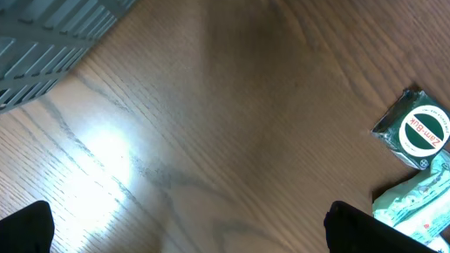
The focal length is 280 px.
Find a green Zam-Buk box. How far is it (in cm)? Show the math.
Pixel: (416, 126)
Edge pixels: (394, 152), (438, 103)
Apparent span = √((438 − 394)² + (152 − 103)²) = 66 px
Actual span ≈ 6.6 cm
Depth = focal length × actual span / apparent span = 280 × 6.6 / 66 = 28.0 cm
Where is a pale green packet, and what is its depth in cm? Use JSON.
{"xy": [412, 194], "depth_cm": 30.5}
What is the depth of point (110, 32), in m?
0.294
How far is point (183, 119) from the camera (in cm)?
31.1
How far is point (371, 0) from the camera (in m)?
0.300
